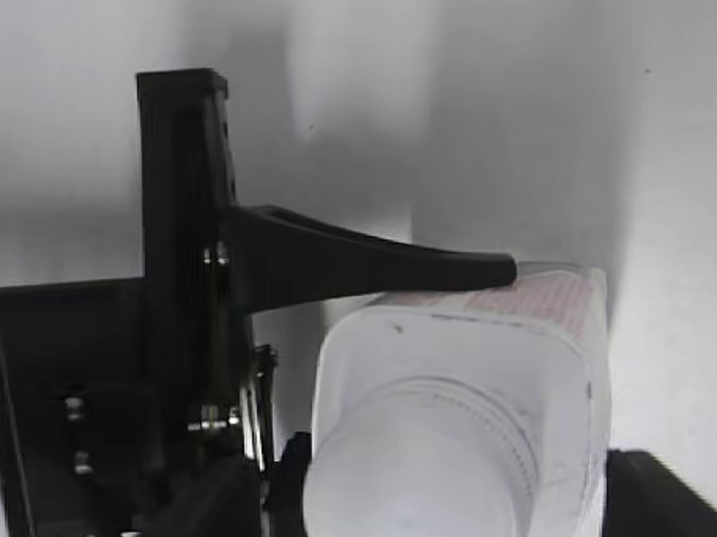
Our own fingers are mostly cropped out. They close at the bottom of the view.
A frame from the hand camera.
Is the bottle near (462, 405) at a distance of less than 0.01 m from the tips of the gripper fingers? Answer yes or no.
no
